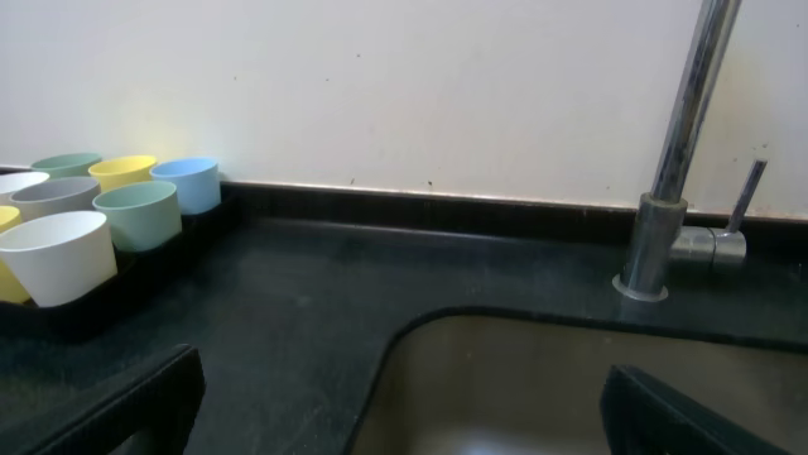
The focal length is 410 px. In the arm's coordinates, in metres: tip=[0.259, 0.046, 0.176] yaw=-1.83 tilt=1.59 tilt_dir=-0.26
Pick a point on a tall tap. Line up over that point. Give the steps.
Tall tap: at (668, 177)
Spot straight below the gripper: below the image
Error right in the image ≈ 0.222 m
Error up in the image ≈ 0.264 m
Image right, in the arm's axes = (cos(yaw), sin(yaw)) = (cos(-1.83), sin(-1.83)) = (-0.256, -0.967)
Image up, in the arm's axes = (-sin(yaw), cos(yaw)) = (0.967, -0.256)
Move = error right * image right + error up * image up = 0.222 * (-0.256, -0.967) + 0.264 * (0.967, -0.256) = (0.198, -0.282) m
Target = tip + move = (0.259, 0.046) + (0.198, -0.282) = (0.457, -0.236) m
Distance to move = sqrt(0.198^2 + (-0.282)^2) = 0.345 m
Lined up already (within 0.02 m)? 0.345 >= 0.02, so no
